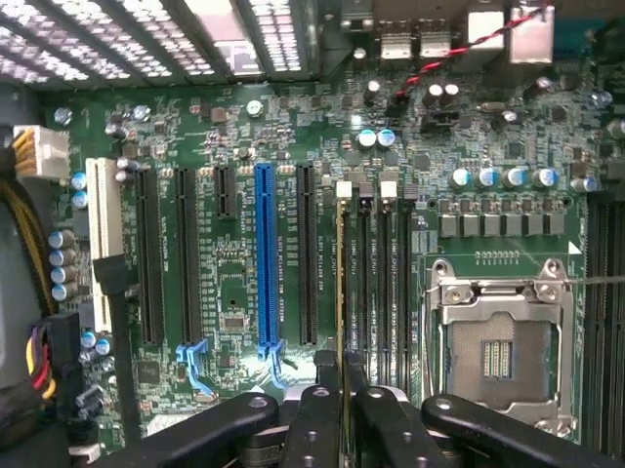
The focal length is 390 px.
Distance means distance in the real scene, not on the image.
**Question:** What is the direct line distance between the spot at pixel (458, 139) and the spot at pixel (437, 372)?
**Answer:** ~4.7 in

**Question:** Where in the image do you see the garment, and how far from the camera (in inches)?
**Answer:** not visible

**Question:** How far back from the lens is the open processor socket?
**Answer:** ~7.6 in

